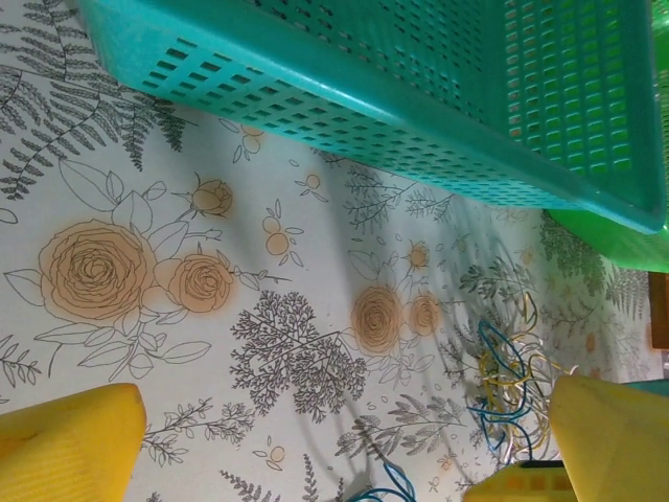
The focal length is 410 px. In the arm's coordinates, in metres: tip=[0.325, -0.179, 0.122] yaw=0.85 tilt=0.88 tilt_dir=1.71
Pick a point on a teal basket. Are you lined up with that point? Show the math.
Teal basket: at (498, 101)
Where the gripper would land if it went straight down: (194, 366)
Offset right in the picture ≈ 0.231 m
Offset up in the picture ≈ 0.195 m
Picture right, in the arm's axes = (cos(yaw), sin(yaw)) = (cos(0.85), sin(0.85)) = (0.660, 0.751)
Picture up, in the arm's axes = (-sin(yaw), cos(yaw)) = (-0.751, 0.660)
Move = offset right * picture right + offset up * picture up = 0.231 * (0.660, 0.751) + 0.195 * (-0.751, 0.660) = (0.006, 0.302) m
Goal = tip + move = (0.325, -0.179) + (0.006, 0.302) = (0.331, 0.123) m
Distance to move = sqrt(0.006^2 + 0.302^2) = 0.302 m
Lined up (within 0.02 m)? 0.302 >= 0.02, so no
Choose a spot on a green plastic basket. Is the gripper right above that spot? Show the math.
Green plastic basket: at (628, 248)
Where the gripper would land if it went straight down: (194, 366)
Offset right in the picture ≈ 0.379 m
Offset up in the picture ≈ 0.082 m
Picture right, in the arm's axes = (cos(yaw), sin(yaw)) = (cos(0.85), sin(0.85)) = (0.660, 0.751)
Picture up, in the arm's axes = (-sin(yaw), cos(yaw)) = (-0.751, 0.660)
Move = offset right * picture right + offset up * picture up = 0.379 * (0.660, 0.751) + 0.082 * (-0.751, 0.660) = (0.189, 0.339) m
Goal = tip + move = (0.325, -0.179) + (0.189, 0.339) = (0.514, 0.160) m
Distance to move = sqrt(0.189^2 + 0.339^2) = 0.388 m
Lined up (within 0.02 m)? 0.388 >= 0.02, so no
